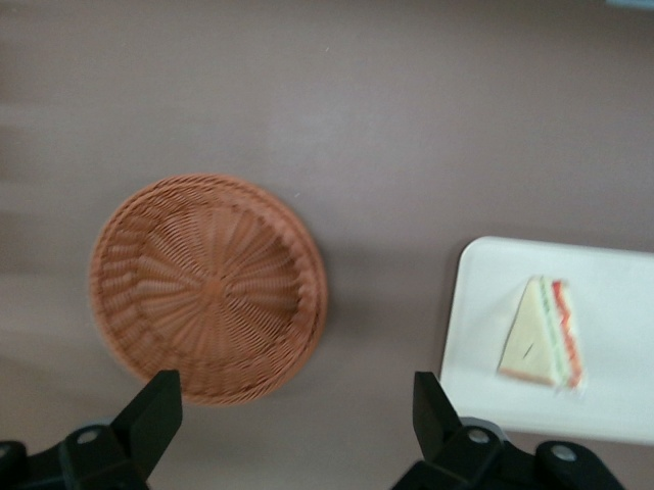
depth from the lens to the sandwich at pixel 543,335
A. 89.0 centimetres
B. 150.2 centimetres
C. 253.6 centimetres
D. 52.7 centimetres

D

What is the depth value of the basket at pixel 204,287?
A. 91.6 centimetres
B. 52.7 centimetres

B

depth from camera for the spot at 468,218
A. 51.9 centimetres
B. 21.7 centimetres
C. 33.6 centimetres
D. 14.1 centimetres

A

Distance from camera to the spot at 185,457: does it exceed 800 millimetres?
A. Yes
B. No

B

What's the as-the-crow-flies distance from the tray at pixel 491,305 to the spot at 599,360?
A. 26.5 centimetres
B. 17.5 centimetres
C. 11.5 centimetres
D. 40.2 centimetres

B

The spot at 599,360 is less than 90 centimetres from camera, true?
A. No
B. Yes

B

